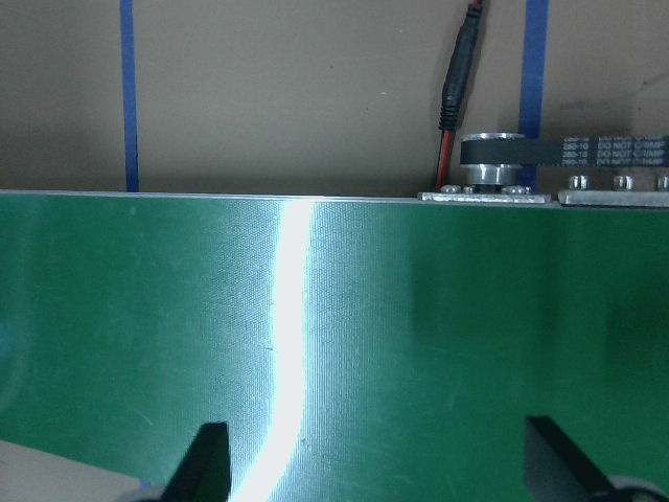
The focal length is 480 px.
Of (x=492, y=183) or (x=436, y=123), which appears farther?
(x=436, y=123)

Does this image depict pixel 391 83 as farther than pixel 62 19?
No

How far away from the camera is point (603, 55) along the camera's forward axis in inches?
8.68

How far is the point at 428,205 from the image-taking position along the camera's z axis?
0.191 meters

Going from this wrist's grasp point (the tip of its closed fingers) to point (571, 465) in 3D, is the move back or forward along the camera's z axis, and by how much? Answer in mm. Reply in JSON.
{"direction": "back", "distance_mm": 44}

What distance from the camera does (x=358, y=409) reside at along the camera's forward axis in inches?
8.31

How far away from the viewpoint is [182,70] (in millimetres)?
295

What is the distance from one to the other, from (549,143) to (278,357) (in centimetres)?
14.6

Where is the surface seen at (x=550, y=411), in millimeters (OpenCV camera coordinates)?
(81, 63, 186)

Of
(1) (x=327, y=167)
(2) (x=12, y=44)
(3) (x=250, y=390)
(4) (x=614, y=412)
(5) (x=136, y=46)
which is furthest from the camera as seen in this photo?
(2) (x=12, y=44)

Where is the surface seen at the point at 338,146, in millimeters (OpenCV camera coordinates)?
(-1, -56, 268)

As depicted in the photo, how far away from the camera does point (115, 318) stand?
0.823 feet

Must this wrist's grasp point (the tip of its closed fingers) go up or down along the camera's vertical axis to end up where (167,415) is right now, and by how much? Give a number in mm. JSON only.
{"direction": "down", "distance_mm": 25}

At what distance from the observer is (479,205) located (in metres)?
0.184

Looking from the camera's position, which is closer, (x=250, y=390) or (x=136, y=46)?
(x=250, y=390)

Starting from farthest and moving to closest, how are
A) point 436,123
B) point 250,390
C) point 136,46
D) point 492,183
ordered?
point 136,46 → point 436,123 → point 250,390 → point 492,183

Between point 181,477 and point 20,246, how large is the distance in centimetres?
21.7

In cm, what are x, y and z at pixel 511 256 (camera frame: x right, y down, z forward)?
(6.5, 0.3, 18.3)

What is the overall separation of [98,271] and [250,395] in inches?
4.09

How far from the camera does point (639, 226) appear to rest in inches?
6.58

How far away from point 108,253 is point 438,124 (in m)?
0.182

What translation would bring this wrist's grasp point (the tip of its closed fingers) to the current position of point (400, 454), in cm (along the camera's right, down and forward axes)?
(1.5, 2.8, 4.7)

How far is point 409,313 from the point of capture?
199 mm

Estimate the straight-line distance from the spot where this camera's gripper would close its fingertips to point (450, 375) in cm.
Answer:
5.0

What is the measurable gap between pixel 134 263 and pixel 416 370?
0.486 ft

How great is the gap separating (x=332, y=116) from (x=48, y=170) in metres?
0.217

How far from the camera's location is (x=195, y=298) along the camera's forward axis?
0.766 ft
